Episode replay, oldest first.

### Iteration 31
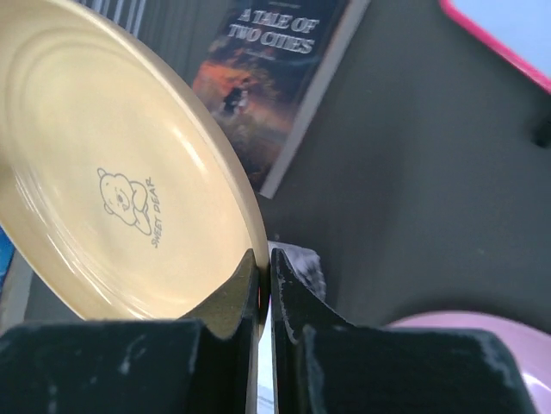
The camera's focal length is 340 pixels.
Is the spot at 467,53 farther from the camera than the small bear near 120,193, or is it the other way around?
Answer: the spot at 467,53
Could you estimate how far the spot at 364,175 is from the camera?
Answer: ~291 mm
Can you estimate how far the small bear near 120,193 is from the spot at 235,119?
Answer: ~182 mm
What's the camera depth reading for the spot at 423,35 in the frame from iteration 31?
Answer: ~284 mm
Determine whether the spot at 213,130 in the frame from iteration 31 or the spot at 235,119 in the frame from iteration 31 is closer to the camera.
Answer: the spot at 213,130 in the frame from iteration 31

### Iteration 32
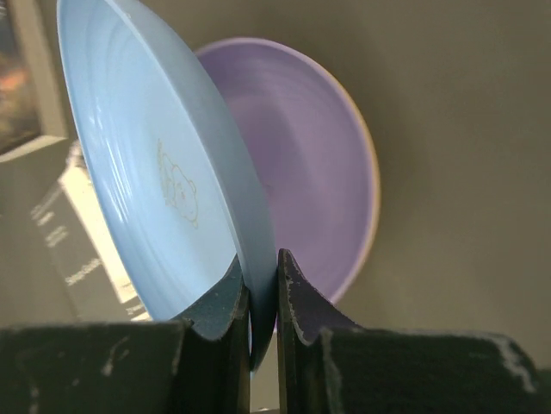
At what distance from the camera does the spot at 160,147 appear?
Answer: ~171 mm
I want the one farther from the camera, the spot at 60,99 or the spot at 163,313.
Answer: the spot at 60,99
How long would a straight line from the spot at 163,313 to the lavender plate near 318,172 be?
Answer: ~137 mm
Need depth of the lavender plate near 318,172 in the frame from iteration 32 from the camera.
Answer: ~233 mm
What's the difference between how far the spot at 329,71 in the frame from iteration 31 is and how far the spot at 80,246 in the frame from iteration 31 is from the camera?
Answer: ~92 mm
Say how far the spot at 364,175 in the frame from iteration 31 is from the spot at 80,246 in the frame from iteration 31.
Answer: ~223 mm
